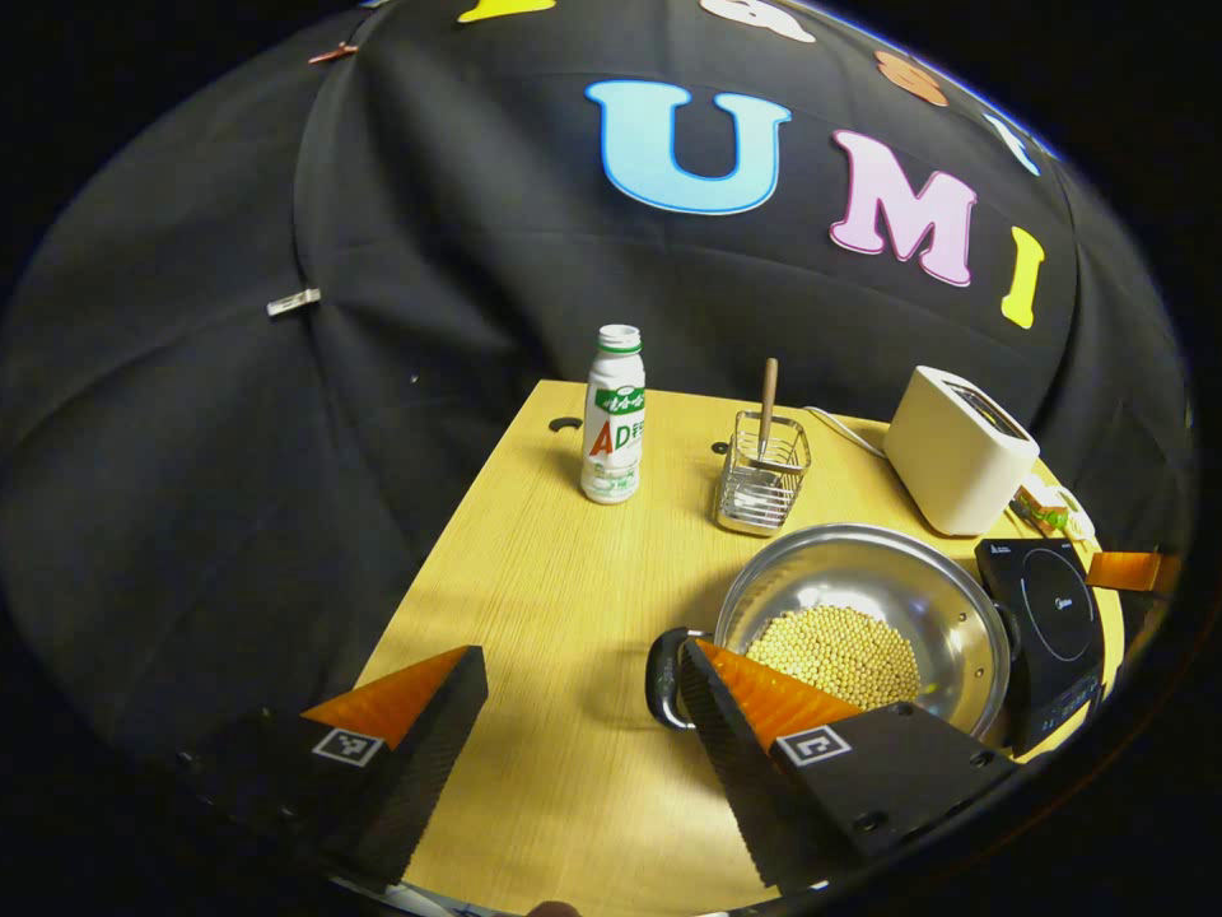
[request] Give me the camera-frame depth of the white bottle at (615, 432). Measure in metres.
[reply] about 0.37 metres
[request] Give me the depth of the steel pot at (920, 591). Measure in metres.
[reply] about 0.28 metres
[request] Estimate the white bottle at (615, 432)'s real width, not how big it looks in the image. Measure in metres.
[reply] about 0.06 metres
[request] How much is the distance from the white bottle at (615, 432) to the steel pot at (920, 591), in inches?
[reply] about 14 inches
